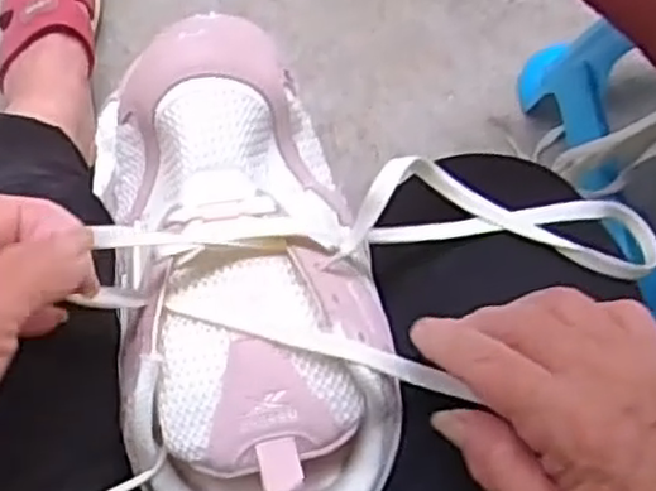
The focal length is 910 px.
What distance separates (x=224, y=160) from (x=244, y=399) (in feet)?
0.322

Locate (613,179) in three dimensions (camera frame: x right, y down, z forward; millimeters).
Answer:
(207, -48, 678)

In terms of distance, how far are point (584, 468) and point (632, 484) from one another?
0.015 meters

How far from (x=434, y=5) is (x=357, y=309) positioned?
56.1cm

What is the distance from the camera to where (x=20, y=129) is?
1.920 ft

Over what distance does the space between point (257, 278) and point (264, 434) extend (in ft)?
0.209

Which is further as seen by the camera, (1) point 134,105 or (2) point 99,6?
(2) point 99,6

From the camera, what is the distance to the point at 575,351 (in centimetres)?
31.9

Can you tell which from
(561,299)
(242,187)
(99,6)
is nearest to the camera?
(561,299)

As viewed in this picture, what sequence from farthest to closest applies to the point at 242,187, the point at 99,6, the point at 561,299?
the point at 99,6, the point at 242,187, the point at 561,299

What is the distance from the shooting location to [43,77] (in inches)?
27.44

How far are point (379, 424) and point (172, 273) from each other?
10.3cm

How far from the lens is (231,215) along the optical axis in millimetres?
371

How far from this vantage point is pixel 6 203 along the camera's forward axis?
0.997 ft

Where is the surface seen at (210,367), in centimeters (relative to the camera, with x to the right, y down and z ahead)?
(-4.6, 4.8, 35.3)

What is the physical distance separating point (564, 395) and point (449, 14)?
623 millimetres

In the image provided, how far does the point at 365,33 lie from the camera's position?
0.831 m

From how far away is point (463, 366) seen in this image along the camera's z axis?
1.042 feet

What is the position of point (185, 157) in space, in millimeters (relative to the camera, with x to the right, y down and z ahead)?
(-60, -37, 375)

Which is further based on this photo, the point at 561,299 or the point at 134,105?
the point at 134,105

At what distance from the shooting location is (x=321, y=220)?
0.396 metres

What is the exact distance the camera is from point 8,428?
35.2cm
